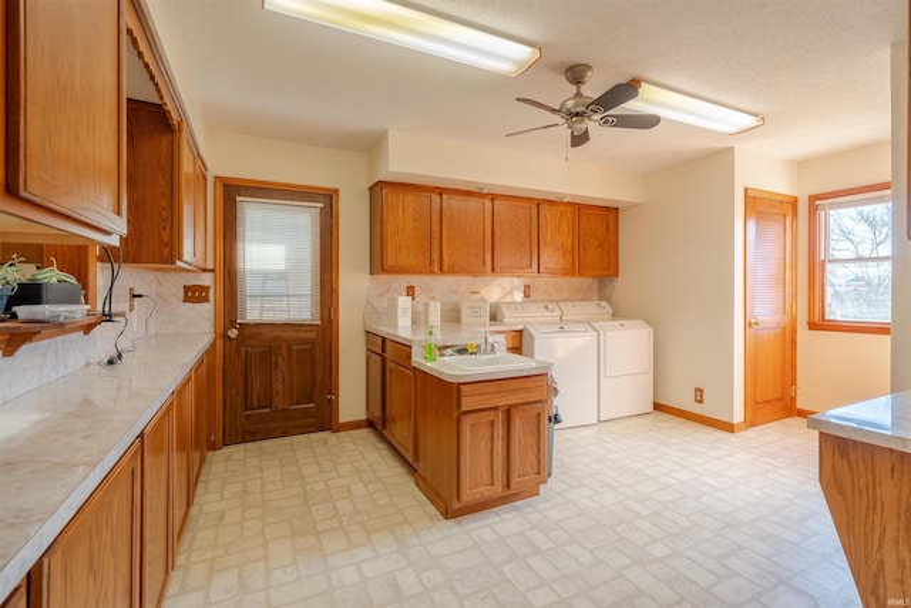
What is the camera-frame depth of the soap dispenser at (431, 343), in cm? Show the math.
Edges: (430, 325), (430, 362)
Physical span parallel to the image plane ≈ 24.2 cm
Span in pixels = 362 − 325 = 37 px
Focal length ≈ 410 px
Distance = focal length × physical span / span in pixels = 410 × 24.2 / 37 = 268.2 cm
